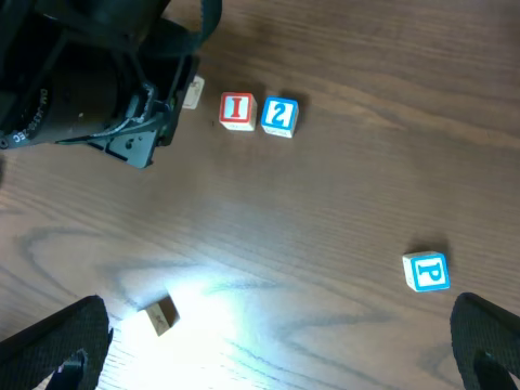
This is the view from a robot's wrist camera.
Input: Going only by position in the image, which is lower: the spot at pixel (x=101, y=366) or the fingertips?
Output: the spot at pixel (x=101, y=366)
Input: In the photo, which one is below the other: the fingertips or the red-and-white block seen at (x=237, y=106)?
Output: the fingertips
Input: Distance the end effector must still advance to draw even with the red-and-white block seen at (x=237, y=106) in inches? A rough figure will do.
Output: 11 inches
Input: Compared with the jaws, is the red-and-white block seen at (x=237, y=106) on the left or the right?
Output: left
